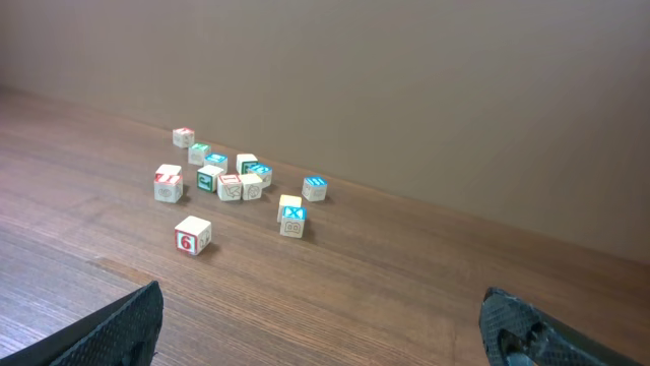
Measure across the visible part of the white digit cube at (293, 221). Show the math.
Actual span ≈ 3.8 cm
Edges: (291, 236), (295, 207)
Span in pixels = √((295 − 291)² + (236 − 207)²) = 29 px
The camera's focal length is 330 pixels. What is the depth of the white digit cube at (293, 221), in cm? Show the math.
Depth = focal length × actual span / span in pixels = 330 × 3.8 / 29 = 43.2 cm
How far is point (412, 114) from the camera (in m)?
0.576
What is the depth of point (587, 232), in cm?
56.8
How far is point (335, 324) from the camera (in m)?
0.324
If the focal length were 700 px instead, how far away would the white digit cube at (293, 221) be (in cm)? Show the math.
Depth = focal length × actual span / span in pixels = 700 × 3.8 / 29 = 91.7 cm
